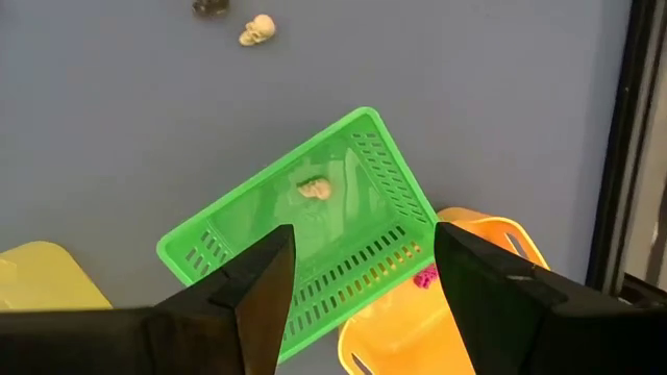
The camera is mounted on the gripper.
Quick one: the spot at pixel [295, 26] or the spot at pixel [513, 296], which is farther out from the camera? The spot at pixel [295, 26], by depth.
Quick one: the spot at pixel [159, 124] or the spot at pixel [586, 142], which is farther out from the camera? The spot at pixel [586, 142], by depth.
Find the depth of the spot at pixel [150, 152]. It's roughly 9.2 inches from the lens.
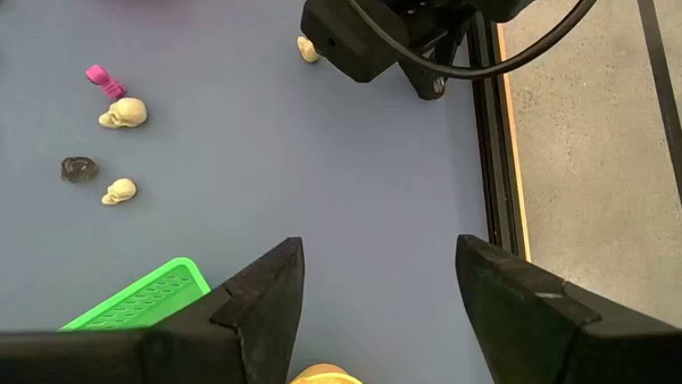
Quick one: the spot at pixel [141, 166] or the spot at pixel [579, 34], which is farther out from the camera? The spot at pixel [579, 34], by depth.
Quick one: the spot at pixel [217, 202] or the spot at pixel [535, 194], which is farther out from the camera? The spot at pixel [535, 194], by depth.
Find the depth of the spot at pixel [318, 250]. It's roughly 11.4 inches from the lens.
